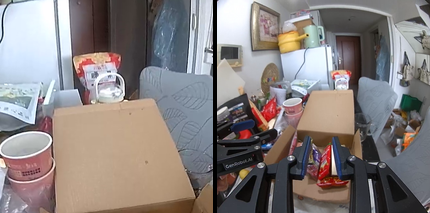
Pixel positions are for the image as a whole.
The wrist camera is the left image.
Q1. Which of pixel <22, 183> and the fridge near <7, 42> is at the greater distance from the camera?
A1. fridge near <7, 42>

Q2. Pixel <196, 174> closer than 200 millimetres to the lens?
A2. No

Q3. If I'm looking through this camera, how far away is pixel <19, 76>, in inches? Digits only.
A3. 34.2

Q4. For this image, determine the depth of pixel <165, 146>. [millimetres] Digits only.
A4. 434

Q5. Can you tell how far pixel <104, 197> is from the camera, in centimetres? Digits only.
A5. 35.0

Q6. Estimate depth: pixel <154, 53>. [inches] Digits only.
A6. 84.4

